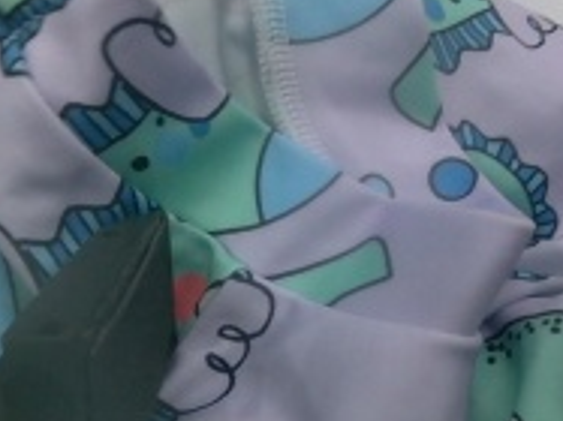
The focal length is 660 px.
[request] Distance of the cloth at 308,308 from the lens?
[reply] 89 millimetres
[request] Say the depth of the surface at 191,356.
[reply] 90 millimetres
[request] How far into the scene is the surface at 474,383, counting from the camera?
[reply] 92 millimetres
